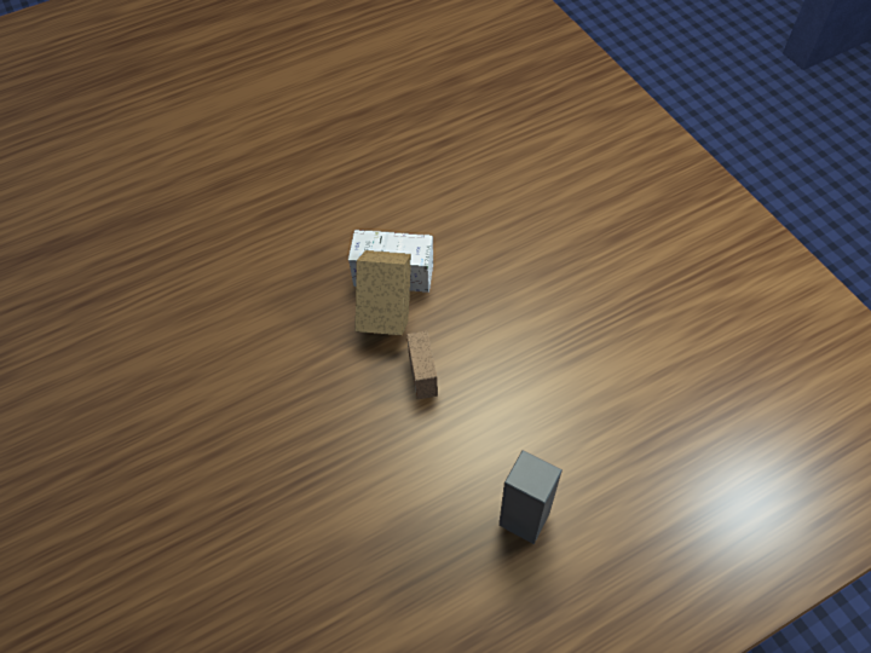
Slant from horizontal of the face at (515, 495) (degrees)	89
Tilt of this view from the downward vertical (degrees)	32
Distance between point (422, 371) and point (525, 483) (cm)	17.3
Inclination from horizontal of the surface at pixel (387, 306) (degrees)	50
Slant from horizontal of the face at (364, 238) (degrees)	0
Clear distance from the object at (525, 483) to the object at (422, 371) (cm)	12.4
